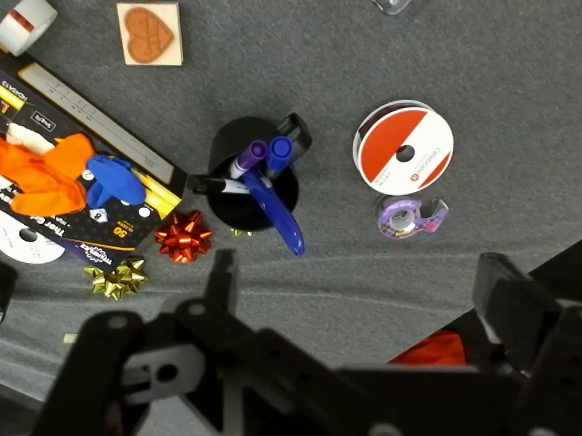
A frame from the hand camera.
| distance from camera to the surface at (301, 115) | 47 centimetres |
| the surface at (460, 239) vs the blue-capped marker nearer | the blue-capped marker |
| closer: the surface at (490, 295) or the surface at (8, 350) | the surface at (490, 295) |
